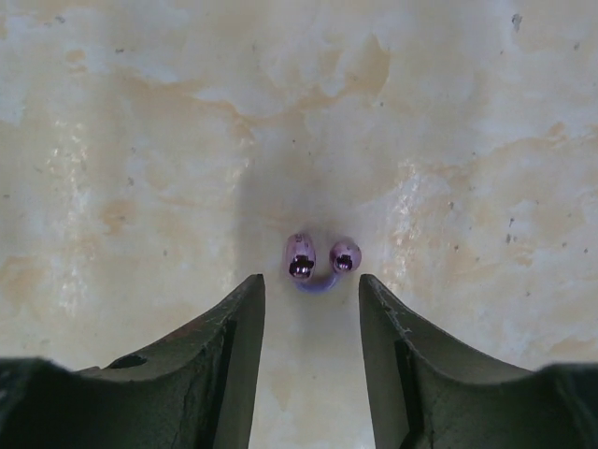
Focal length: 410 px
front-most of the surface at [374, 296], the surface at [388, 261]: surface at [374, 296]
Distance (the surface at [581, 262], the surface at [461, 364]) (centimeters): 13
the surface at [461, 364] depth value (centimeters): 7
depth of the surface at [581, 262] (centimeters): 16
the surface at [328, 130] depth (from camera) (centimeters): 15
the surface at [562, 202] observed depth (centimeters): 16
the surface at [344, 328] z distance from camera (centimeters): 17
